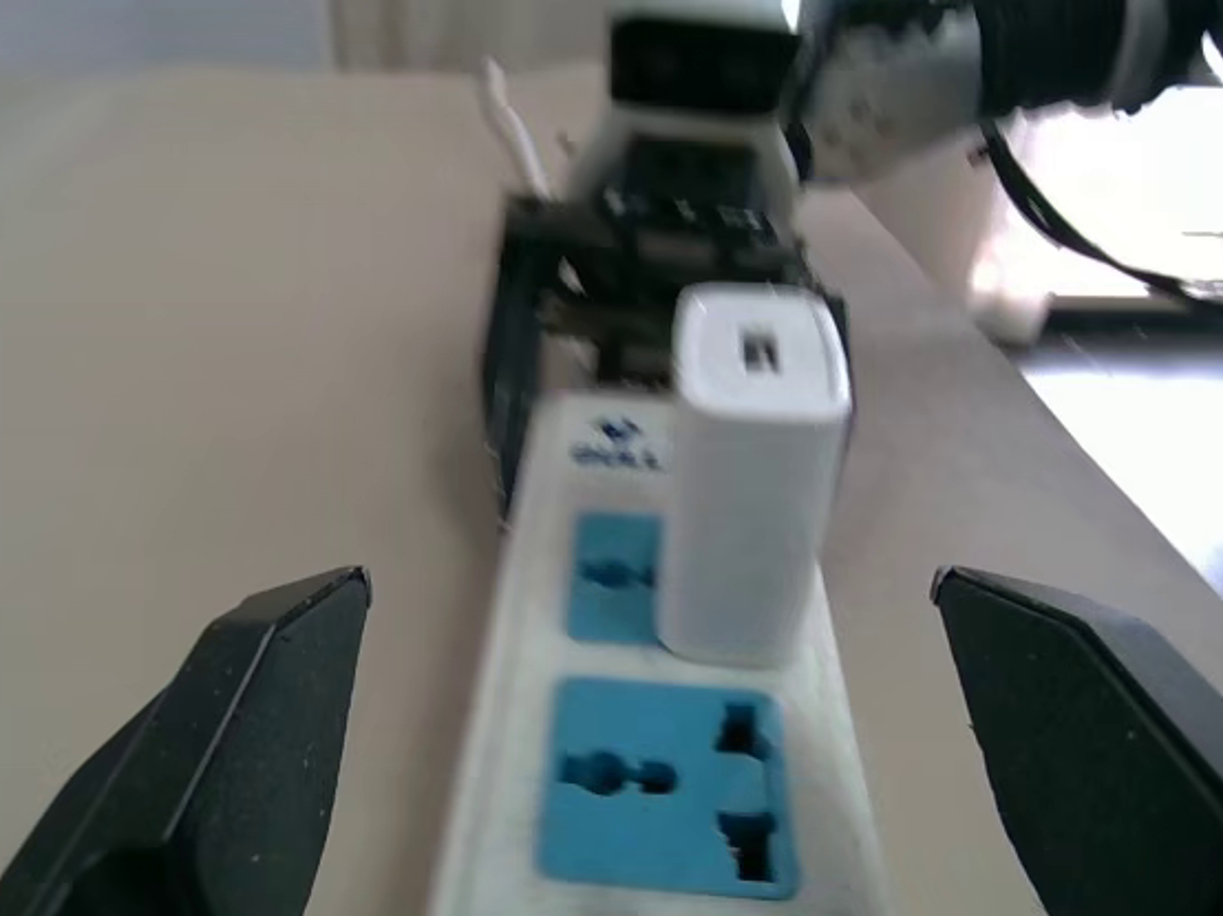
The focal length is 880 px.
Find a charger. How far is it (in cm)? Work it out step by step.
Pixel: (756, 475)
Edges: (667, 470), (836, 481)
Size in the image = √((836 - 667)² + (481 - 470)²) = 169 px
Physical size ≈ 2.3 cm
Depth = focal length · physical size / size in the image = 880 · 2.3 / 169 = 12.0 cm
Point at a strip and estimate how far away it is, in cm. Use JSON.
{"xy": [643, 839], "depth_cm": 10.6}
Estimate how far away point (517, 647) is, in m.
0.14
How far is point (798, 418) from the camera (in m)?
0.11
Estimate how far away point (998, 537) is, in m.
0.22
